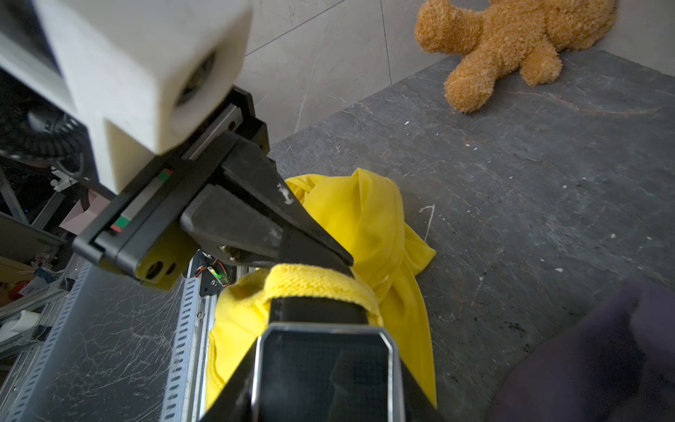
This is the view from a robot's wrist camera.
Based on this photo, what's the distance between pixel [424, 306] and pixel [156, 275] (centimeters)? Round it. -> roughly 27cm
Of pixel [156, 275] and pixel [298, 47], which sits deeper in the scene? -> Pixel [298, 47].
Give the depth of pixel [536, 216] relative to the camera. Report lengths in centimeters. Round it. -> Maybe 30cm.
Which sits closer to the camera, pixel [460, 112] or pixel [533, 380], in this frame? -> Pixel [533, 380], it seems.
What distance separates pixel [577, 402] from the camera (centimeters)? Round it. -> About 20cm from the camera.
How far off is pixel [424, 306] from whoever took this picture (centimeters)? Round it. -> About 28cm from the camera.
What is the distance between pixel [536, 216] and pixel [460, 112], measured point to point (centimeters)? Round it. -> Somewhere around 23cm.
